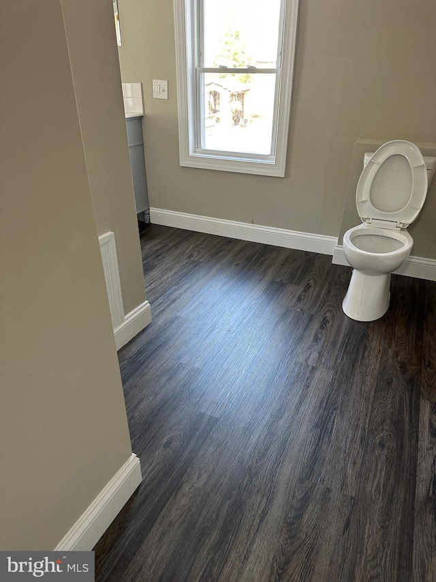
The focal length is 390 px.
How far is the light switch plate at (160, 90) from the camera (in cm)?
306.6
